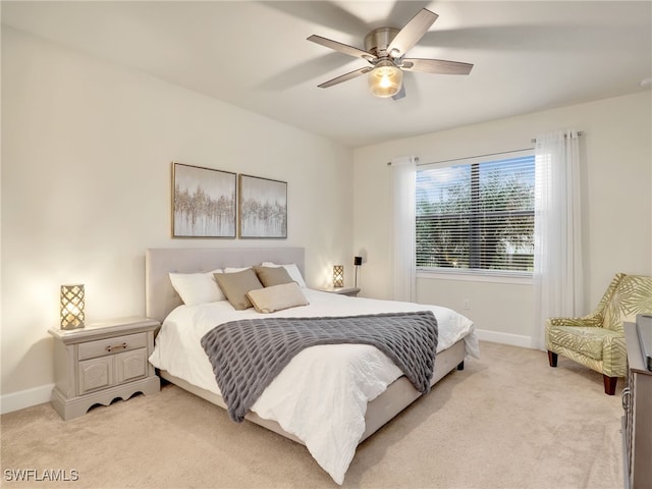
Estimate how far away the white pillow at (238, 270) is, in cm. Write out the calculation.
Endpoints: (224, 268), (250, 268)
True span ≈ 25.6 cm
Span in pixels = 250 - 224 = 26 px
Focal length ≈ 360 px
Depth = focal length * true span / span in pixels = 360 * 25.6 / 26 = 354.5 cm
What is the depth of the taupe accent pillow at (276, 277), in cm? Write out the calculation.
Endpoints: (253, 267), (294, 281)
True span ≈ 42.6 cm
Span in pixels = sqrt((294 - 253)^2 + (281 - 267)^2) = 43 px
Depth = focal length * true span / span in pixels = 360 * 42.6 / 43 = 356.7 cm
